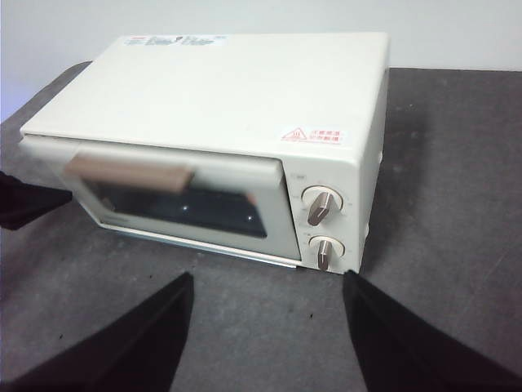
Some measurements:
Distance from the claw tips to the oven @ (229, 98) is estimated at 10.8 in.
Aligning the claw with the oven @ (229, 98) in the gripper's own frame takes 1.5 in to the left and 1.2 in up.
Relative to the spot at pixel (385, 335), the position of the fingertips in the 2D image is higher.
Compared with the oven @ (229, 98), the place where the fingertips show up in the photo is lower.
